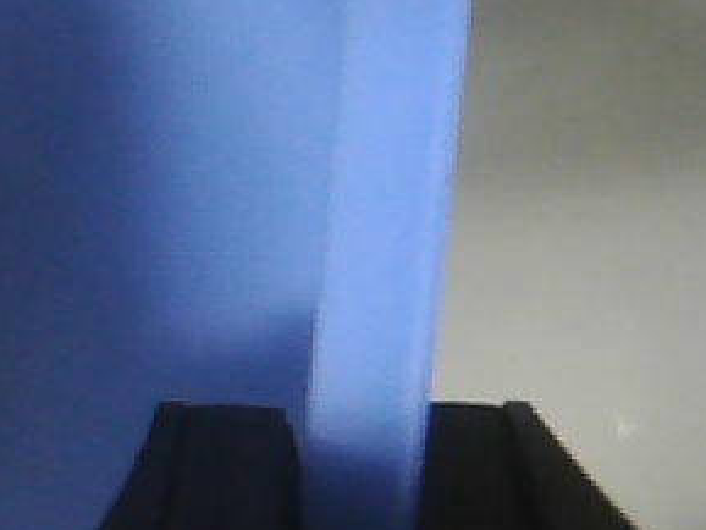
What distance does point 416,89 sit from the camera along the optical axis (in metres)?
0.104

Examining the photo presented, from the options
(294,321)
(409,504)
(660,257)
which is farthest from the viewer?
(660,257)

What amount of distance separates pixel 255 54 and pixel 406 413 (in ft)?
0.286

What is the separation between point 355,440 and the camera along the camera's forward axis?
0.101 meters

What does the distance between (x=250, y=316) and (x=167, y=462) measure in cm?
7.2

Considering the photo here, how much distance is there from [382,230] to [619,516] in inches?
1.21

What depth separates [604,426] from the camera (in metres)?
1.206

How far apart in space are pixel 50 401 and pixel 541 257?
3.568 feet

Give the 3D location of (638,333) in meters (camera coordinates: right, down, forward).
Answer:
(0.278, 0.066, 1.188)

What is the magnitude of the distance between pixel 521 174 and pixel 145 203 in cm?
109.6

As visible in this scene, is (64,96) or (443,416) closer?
(443,416)

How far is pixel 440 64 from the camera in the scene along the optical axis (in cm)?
10.3

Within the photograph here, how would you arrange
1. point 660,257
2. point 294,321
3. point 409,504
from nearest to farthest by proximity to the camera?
point 409,504, point 294,321, point 660,257

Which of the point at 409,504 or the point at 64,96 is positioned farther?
the point at 64,96

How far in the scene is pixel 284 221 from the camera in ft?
0.559

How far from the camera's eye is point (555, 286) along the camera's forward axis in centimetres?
123.5

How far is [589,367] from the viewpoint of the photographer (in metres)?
1.213

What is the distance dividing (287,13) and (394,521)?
0.312 ft

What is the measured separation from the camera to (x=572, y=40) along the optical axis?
4.009ft

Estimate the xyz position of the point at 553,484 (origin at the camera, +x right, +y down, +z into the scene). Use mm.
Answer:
(15, 17, 94)

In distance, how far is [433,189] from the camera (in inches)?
4.07

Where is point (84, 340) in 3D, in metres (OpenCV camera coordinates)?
(-0.040, 0.011, 0.182)

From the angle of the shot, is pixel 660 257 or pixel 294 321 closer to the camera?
pixel 294 321
